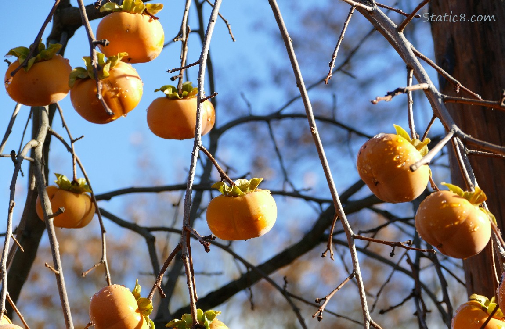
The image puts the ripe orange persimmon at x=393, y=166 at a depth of 731 mm.
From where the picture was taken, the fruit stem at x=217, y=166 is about 754 mm away.
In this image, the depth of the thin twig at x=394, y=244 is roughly 781 mm.
